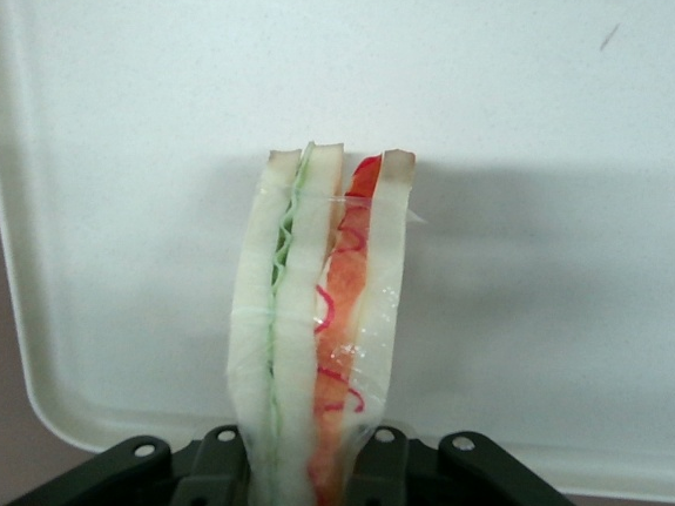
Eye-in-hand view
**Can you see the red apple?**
no

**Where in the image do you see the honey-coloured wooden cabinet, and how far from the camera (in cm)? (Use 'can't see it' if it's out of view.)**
can't see it

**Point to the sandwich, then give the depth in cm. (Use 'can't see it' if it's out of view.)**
column 318, row 329, 11.4 cm

